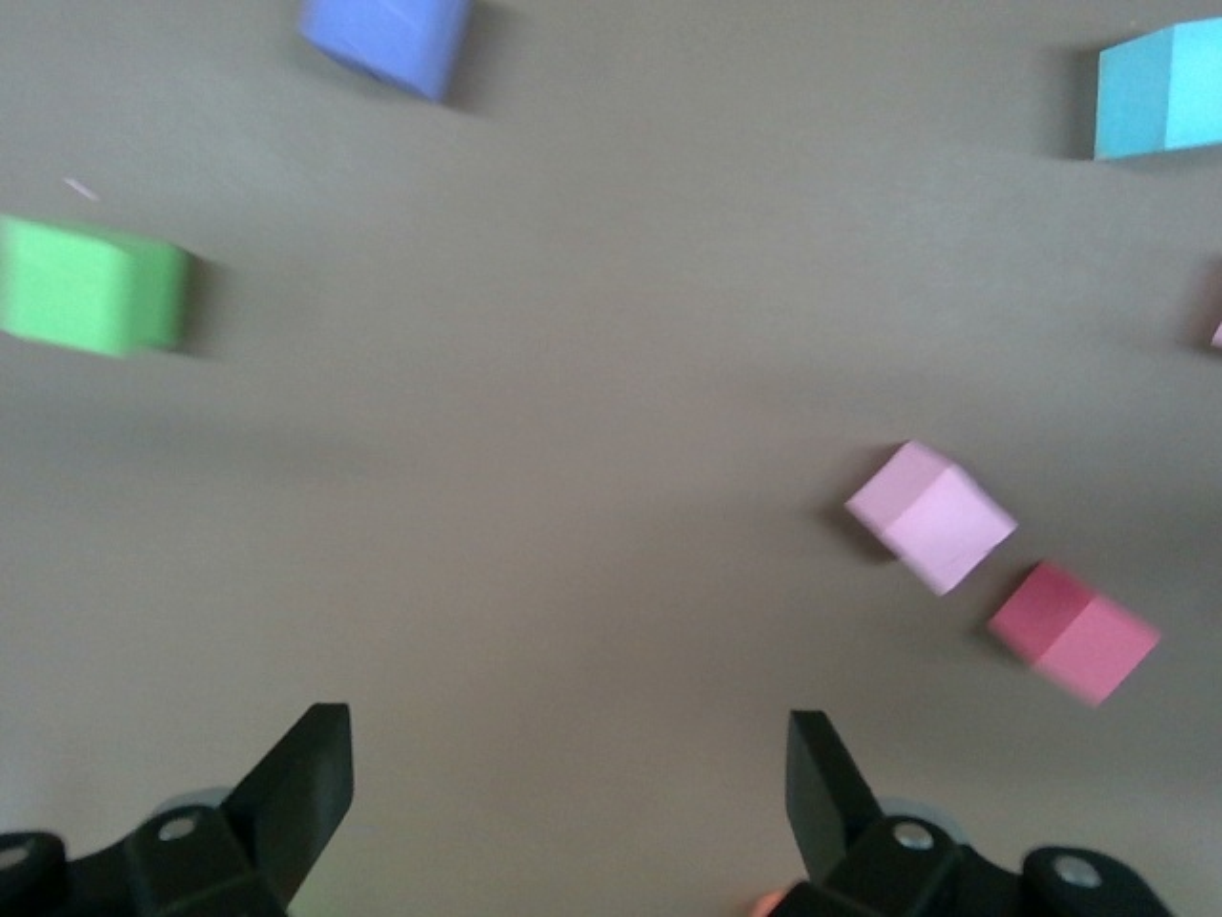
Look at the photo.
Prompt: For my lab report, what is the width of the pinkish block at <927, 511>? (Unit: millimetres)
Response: approx. 83 mm

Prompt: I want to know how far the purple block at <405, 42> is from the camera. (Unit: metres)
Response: approx. 0.373 m

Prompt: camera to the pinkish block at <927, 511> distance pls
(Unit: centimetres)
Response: approx. 45.1 cm

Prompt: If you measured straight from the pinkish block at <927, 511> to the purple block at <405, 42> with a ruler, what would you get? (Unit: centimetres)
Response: approx. 39.1 cm

